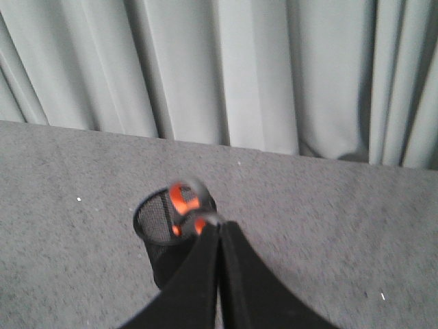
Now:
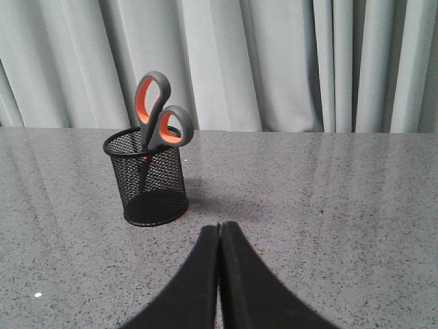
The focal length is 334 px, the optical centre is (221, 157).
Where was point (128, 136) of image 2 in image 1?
[159, 198]
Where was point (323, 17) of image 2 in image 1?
[385, 40]
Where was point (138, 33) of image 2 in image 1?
[168, 42]
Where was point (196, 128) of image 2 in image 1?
[227, 144]
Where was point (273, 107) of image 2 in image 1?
[313, 126]
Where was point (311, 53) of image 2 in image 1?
[364, 75]
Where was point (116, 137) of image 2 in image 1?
[146, 202]
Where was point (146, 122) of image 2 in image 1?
[179, 209]
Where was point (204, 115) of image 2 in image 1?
[237, 130]
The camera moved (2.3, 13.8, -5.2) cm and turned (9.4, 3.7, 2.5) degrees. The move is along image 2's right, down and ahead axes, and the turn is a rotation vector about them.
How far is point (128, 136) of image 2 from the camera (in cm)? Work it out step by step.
Same point in image 1: (159, 198)
Lens distortion: small
Without the rotation = (159, 198) rotated by (-9.4, -3.7, -2.5) degrees = (137, 260)
Shift in y = 260 − 136 = 124 px
Pixels from centre = 260 − 157 = 103 px
Depth = (focal length × move down − pixels from centre × move ahead) ÷ shift = (334 × 13.8 − 103 × (-5.2)) ÷ 124 = (4609.2 − (-535.6)) ÷ 124 = 5144.8 ÷ 124 = 41.5 cm
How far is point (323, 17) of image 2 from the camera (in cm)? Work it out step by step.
Same point in image 1: (385, 40)
Lens distortion: small
Without the rotation = (385, 40) rotated by (-9.4, -3.7, -2.5) degrees = (349, 95)
Shift in y = 95 − 17 = 78 px
Pixels from centre = 95 − 157 = -62 px
Depth = (focal length × move down − pixels from centre × move ahead) ÷ shift = (334 × 13.8 − (-62) × (-5.2)) ÷ 78 = (4609.2 − 322.4) ÷ 78 = 4286.8 ÷ 78 = 55.0 cm
